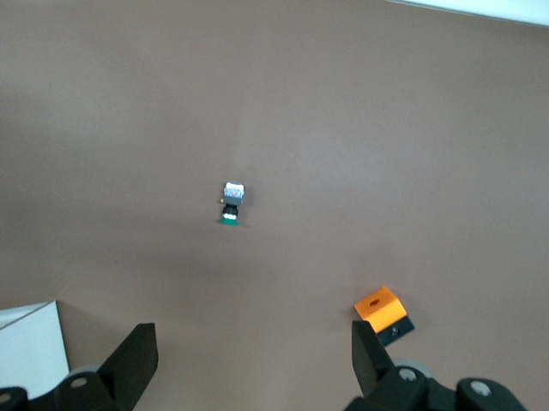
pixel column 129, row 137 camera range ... 0.63 meters
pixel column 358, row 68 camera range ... 0.62 meters
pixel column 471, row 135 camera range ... 0.63 meters
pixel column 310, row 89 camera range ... 0.62 meters
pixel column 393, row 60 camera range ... 0.62 meters
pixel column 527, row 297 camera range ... 0.65 meters
